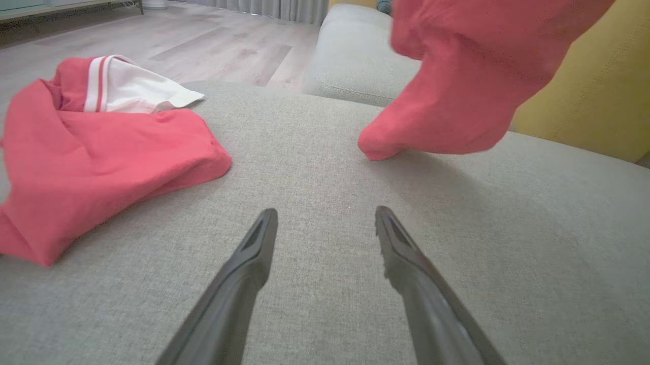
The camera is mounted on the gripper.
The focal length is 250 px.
**Question:** How far into the scene is the garment @ (457, 85), counting from the camera?
**Answer:** That's 17.9 cm.

**Question:** How far into the scene is the surface at (508, 346), counting from the camera?
**Answer:** That's 15.7 cm.

**Question:** How far into the scene is the surface at (376, 177), counting from the camera?
**Answer:** That's 25.3 cm.

**Question:** How far into the scene is the surface at (509, 70), counting from the camera?
**Answer:** That's 16.7 cm.

